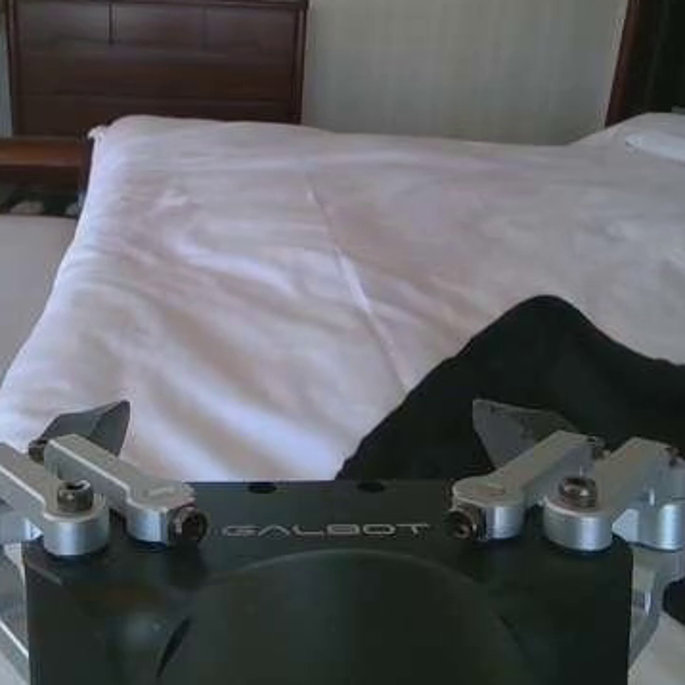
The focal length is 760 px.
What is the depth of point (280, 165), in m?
1.192
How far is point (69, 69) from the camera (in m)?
2.879
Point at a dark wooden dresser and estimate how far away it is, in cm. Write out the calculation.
Location: (98, 52)
Endpoints: (10, 60), (303, 60)
Apparent size = 303 - 10 = 293 px
Physical size ≈ 112.2 cm
Distance from the camera = focal length * physical size / apparent size = 760 * 112.2 / 293 = 291.0 cm
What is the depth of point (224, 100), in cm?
297.0
